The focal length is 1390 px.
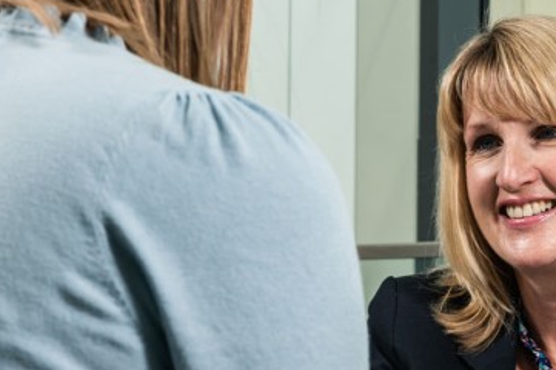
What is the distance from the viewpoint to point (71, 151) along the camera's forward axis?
695 millimetres

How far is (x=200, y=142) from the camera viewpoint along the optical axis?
0.70m

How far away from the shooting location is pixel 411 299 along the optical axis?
85.6 inches

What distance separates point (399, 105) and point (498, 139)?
2.34 metres

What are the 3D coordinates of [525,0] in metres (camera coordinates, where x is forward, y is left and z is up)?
(4.78, -0.85, 0.63)

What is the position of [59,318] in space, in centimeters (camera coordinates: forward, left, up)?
(69, 11, -7)

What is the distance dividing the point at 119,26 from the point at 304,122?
3.56 meters

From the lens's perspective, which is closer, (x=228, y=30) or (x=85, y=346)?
(x=85, y=346)

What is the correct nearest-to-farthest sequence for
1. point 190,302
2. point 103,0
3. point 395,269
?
point 190,302
point 103,0
point 395,269

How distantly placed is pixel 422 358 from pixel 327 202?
1.37m

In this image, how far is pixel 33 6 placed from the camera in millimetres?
800

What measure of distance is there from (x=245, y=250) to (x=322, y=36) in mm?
3814

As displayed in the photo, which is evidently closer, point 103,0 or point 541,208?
point 103,0

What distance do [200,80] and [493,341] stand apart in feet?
4.14

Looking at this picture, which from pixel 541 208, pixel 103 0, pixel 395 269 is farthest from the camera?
pixel 395 269

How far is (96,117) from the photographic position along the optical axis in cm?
71

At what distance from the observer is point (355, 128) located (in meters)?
4.45

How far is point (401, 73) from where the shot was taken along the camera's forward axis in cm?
449

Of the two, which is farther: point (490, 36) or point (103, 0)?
point (490, 36)

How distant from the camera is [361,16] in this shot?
452 centimetres

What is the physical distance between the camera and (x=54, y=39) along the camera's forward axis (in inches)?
31.1

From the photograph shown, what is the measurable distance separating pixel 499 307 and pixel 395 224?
2307 millimetres

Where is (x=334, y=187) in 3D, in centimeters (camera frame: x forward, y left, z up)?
(74, -3, 0)
